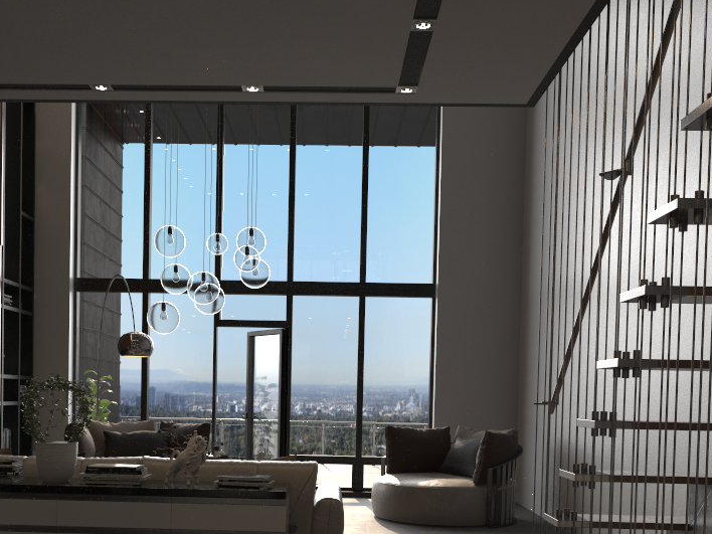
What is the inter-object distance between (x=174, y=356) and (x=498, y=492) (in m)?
4.37

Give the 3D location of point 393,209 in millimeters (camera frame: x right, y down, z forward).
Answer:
(437, -652, 10744)

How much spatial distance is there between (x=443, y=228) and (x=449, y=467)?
2960mm

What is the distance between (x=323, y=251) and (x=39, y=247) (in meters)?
3.32

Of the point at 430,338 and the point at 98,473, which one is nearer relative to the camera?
the point at 98,473

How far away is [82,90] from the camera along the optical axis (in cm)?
447

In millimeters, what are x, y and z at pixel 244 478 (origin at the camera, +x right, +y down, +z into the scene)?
(-562, 1063, 4353)

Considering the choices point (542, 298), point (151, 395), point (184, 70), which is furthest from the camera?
point (151, 395)

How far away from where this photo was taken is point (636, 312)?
21.2ft

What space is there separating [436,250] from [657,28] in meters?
4.42

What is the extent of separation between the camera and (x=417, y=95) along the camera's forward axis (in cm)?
452

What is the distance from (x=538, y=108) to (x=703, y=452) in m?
5.64

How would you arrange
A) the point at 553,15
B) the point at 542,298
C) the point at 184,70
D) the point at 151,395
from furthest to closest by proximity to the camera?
the point at 151,395 > the point at 542,298 > the point at 184,70 > the point at 553,15

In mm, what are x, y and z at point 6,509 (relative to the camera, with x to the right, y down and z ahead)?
(-1751, 1195, 4182)

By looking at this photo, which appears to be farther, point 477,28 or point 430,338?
point 430,338

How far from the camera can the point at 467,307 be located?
10.3 m

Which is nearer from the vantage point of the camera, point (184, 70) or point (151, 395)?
point (184, 70)

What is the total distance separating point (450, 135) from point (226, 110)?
2.64m

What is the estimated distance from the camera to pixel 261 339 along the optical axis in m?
10.9

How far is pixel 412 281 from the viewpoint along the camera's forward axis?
1063 centimetres

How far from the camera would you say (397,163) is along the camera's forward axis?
1082 centimetres

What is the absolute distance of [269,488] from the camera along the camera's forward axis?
4.35m

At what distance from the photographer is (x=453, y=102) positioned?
15.2 feet
